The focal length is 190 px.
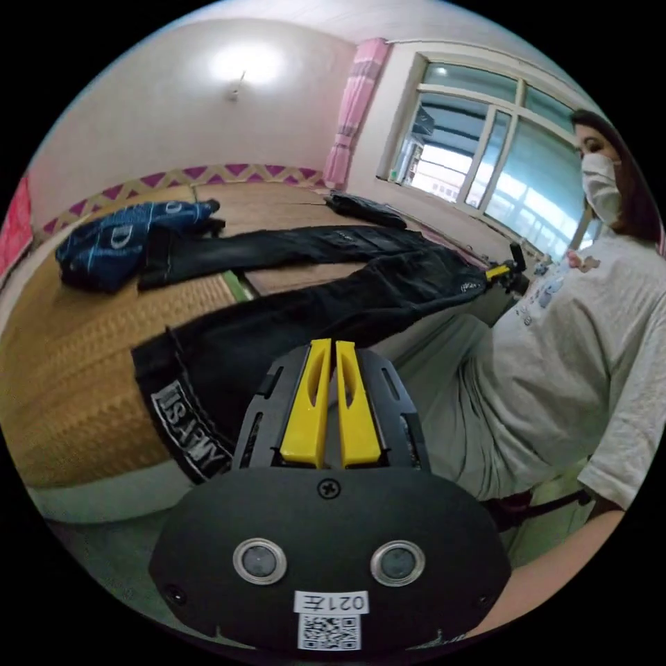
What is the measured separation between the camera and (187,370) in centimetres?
15.9

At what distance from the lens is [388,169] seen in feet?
5.28

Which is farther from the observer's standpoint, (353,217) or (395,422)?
(353,217)

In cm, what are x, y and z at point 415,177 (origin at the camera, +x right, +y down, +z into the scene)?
(83.6, -171.9, 154.4)

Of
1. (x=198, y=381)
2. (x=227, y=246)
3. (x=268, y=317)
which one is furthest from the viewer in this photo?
(x=227, y=246)

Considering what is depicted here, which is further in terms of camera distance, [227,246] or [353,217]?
[353,217]

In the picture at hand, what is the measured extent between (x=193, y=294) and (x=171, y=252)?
0.506 ft

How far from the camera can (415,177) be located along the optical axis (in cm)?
155.3

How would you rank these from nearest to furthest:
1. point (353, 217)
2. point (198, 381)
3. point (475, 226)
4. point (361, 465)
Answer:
point (361, 465) → point (198, 381) → point (353, 217) → point (475, 226)

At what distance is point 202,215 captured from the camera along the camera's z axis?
0.38 m

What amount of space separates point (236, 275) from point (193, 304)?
11.5 cm

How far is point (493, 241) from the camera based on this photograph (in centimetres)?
120.4

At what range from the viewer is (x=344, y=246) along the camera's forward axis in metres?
0.53

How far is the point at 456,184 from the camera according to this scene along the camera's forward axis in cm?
131.1

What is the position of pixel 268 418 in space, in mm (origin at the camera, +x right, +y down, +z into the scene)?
(-28, 32, 72)

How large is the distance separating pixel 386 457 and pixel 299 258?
1.381 feet

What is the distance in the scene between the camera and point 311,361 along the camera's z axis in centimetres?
10.1

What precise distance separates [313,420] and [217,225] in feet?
1.97

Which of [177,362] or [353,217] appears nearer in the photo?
[177,362]

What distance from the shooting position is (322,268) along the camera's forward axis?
0.41 m

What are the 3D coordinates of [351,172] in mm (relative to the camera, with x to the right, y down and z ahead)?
(169, -2001, 1834)

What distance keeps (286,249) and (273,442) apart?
1.441 ft

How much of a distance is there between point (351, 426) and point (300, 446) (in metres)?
0.02
